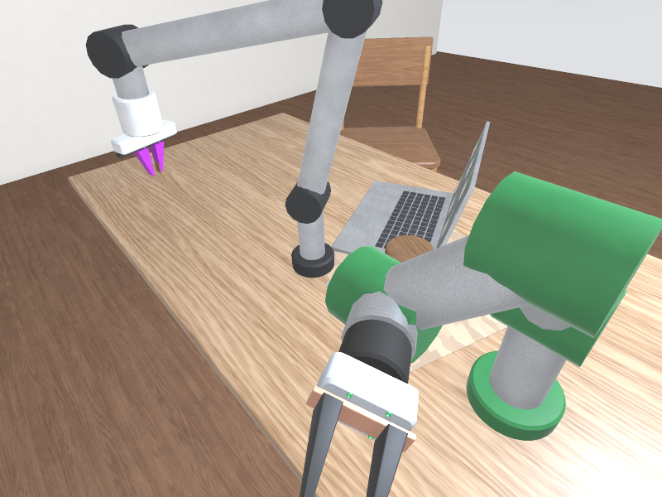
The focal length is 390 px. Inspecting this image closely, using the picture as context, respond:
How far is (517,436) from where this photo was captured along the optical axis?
0.52 meters

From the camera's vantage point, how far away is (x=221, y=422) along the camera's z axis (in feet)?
3.97

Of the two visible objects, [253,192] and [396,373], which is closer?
[396,373]

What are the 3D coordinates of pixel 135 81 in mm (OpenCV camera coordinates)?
(-331, -282, 657)

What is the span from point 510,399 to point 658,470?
0.633 ft

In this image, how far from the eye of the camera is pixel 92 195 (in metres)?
1.11

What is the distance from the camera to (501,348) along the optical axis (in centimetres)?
52.4

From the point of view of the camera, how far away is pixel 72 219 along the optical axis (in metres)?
2.18

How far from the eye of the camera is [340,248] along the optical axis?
85.7 centimetres

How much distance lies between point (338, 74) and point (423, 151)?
1184 mm

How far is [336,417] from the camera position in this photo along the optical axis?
0.963 feet

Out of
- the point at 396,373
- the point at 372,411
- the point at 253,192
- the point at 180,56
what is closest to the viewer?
the point at 372,411

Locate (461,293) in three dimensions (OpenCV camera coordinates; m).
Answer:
(0.114, 0.040, 0.340)

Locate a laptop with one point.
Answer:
(410, 210)

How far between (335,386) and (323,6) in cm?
46.6

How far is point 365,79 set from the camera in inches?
69.51

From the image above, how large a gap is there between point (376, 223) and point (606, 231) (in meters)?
0.68

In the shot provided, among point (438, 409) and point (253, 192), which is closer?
point (438, 409)
